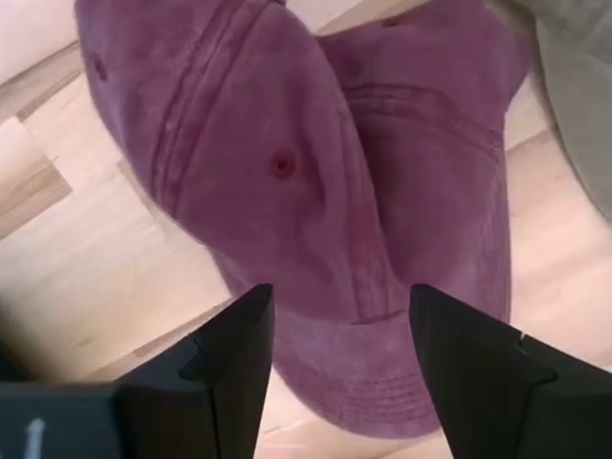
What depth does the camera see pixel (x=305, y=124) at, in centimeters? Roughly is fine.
approximately 13 cm

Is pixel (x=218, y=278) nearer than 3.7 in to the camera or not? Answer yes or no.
no

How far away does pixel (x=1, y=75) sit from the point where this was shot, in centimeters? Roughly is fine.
approximately 20 cm

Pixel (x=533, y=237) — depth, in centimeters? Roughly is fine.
approximately 21 cm

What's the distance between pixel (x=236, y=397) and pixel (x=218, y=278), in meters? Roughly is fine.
approximately 0.16 m

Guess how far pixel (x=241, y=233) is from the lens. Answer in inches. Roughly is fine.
approximately 6 in

